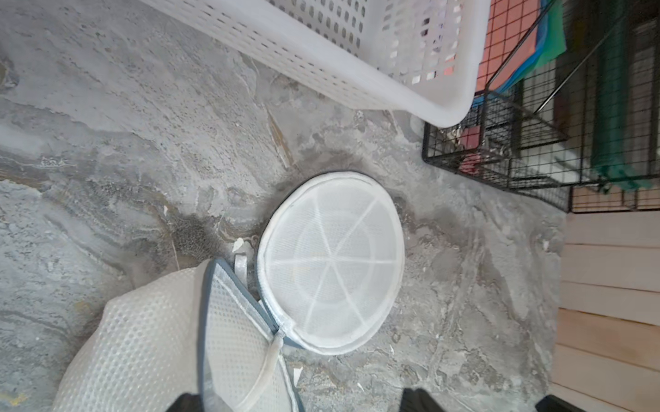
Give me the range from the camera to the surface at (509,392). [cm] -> Around 49.0 centimeters.
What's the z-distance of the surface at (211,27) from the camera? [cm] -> It's roughly 21.8 centimeters from the lens.
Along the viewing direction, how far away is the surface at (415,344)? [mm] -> Roughly 372 millimeters from the viewpoint.
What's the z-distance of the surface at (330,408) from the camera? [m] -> Somewhere near 0.301 meters.
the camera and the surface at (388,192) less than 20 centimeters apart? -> no
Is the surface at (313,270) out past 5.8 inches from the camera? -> yes
